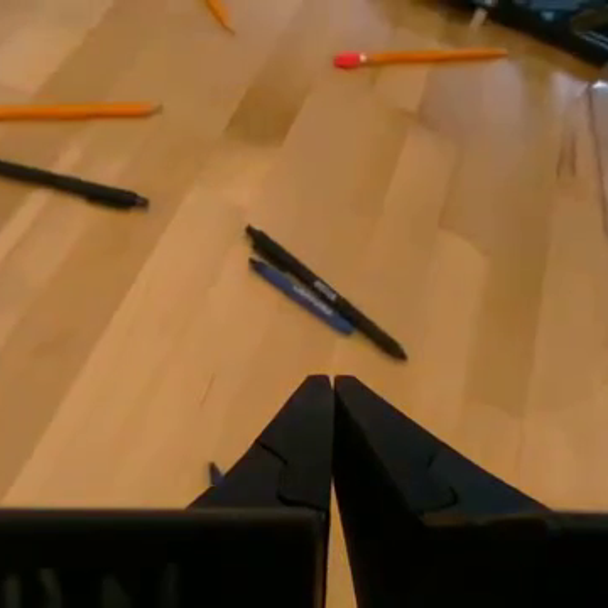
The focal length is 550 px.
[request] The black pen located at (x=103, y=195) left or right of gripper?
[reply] left
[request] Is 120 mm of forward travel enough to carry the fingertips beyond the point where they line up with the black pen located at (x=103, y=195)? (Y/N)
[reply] N
